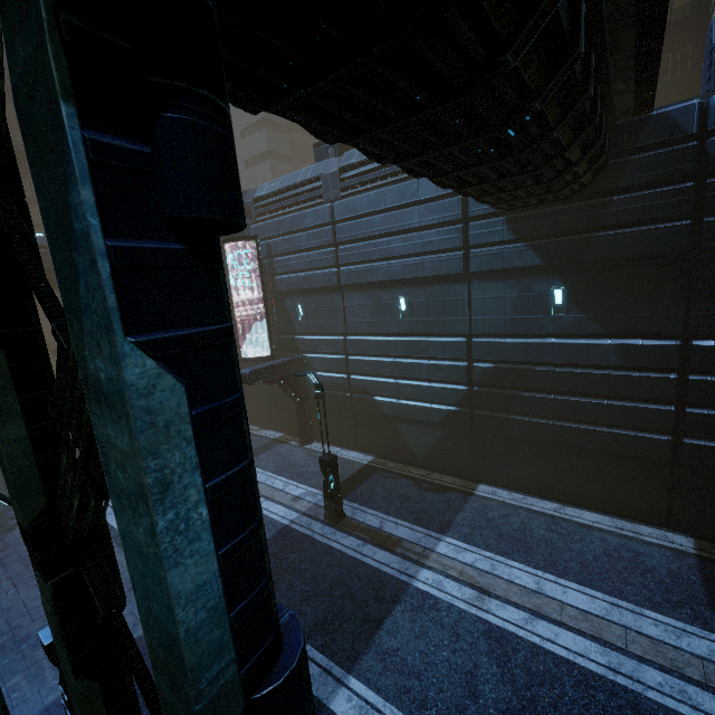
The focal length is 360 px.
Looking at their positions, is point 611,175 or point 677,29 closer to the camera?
point 611,175

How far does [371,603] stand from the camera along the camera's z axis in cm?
941

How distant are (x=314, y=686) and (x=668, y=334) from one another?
12587 millimetres

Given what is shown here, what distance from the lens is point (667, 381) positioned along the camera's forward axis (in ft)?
33.3

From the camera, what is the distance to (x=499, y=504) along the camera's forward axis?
13.0m

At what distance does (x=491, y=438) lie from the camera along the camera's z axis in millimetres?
13867

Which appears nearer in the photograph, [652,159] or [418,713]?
[418,713]

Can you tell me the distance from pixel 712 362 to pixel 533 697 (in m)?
9.23

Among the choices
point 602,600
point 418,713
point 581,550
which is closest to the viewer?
point 418,713

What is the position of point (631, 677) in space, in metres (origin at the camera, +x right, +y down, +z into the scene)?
(5.52, 6.45, 7.20)

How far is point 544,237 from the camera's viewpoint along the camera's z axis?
1135 cm

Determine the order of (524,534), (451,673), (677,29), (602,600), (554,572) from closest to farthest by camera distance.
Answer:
(451,673) → (602,600) → (554,572) → (524,534) → (677,29)

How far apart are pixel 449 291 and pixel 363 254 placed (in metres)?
4.13

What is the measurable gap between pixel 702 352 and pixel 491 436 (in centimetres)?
670

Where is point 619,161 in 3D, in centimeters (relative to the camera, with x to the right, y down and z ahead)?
(718, -537, 980)

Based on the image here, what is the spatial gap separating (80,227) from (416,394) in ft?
48.6

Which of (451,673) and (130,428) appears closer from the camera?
(130,428)

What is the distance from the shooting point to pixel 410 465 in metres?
16.3

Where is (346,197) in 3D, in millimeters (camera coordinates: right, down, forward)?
(-467, -7059, 15742)

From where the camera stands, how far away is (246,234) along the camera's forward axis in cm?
1956

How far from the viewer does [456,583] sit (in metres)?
9.82

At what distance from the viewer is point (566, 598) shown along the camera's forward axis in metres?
9.08

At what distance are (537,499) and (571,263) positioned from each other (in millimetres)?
8357
